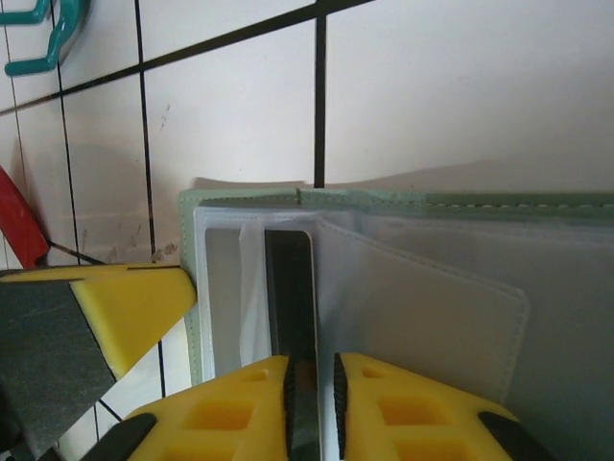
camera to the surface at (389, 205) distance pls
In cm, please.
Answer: approximately 9.5 centimetres
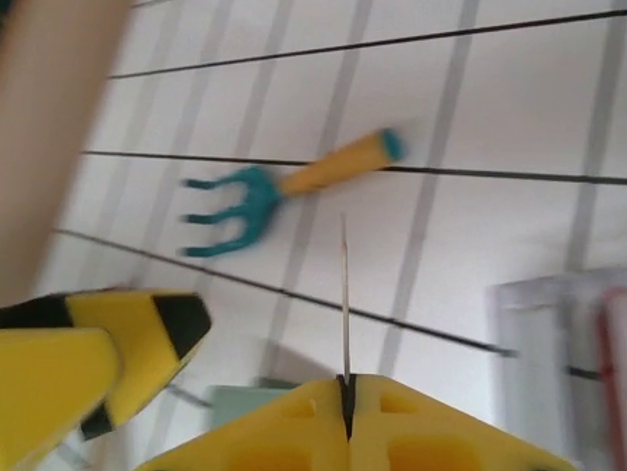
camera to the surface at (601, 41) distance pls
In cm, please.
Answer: approximately 31.2 centimetres
